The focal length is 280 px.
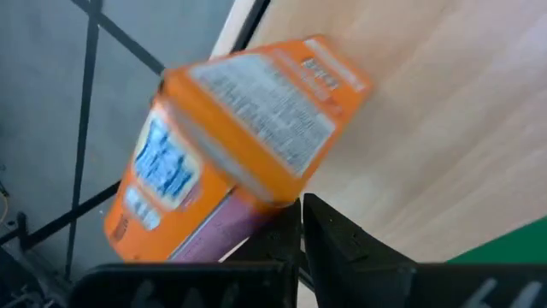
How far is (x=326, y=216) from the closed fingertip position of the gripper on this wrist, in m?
0.027

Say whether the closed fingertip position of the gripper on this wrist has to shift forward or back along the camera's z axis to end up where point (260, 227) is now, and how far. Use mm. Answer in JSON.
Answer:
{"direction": "back", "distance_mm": 29}

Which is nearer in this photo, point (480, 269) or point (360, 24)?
point (480, 269)

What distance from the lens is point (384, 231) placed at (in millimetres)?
199

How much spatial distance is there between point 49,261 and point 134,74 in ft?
11.235

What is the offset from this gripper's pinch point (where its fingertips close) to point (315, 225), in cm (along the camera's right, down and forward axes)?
(0.1, 0.1, -2.9)

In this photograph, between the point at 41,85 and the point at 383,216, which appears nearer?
the point at 383,216

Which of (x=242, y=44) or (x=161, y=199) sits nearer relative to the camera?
(x=161, y=199)

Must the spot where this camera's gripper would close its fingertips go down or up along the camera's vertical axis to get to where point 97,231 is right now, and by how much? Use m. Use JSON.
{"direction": "down", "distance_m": 0.658}

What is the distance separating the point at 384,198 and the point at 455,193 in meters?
0.042

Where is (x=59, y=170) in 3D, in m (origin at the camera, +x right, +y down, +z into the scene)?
(-1.770, 0.115, 2.239)

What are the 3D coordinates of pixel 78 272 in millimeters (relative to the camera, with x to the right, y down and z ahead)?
(-2358, 1380, 3265)

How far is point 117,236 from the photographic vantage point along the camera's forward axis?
0.309ft

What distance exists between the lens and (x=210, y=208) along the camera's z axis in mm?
74

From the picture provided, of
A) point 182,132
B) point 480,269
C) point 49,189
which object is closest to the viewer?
point 480,269

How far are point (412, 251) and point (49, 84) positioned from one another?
225.3 cm

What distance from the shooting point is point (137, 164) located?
0.080 m

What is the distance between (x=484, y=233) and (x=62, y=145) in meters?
2.540

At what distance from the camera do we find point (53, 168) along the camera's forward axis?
2264 millimetres

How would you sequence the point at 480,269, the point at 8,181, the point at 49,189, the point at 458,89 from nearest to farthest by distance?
the point at 480,269, the point at 458,89, the point at 49,189, the point at 8,181

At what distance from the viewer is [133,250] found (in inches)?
3.61

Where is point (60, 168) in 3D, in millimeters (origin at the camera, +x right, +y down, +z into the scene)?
(-1740, 93, 2210)

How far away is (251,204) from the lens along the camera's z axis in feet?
0.241

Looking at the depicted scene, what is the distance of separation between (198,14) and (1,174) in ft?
9.962

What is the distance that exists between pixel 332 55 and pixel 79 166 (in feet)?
8.046

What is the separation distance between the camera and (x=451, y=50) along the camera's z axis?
136 millimetres

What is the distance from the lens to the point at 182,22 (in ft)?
3.838
